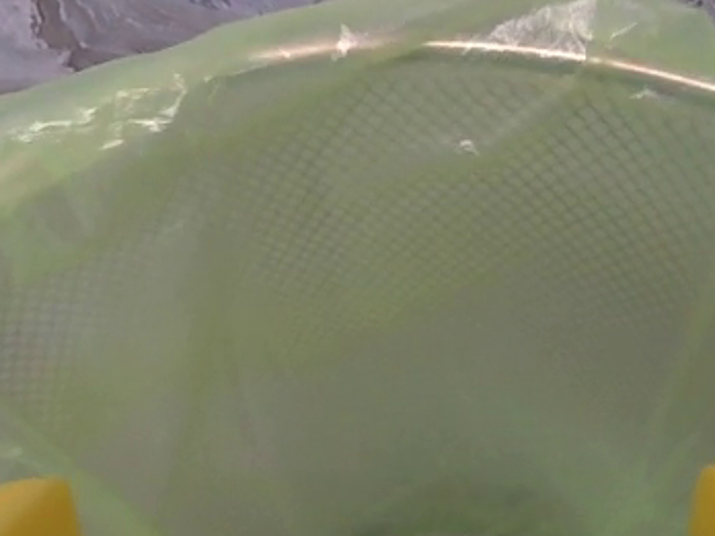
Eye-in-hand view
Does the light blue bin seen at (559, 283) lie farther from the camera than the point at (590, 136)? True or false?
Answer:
not in this picture
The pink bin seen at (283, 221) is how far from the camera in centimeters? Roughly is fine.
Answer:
no pink bin in view
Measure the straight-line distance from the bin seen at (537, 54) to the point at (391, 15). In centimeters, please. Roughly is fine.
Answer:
3 centimeters
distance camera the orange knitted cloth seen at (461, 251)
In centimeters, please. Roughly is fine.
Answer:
not in this picture
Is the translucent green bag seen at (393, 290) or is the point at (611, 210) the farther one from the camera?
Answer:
the translucent green bag seen at (393, 290)
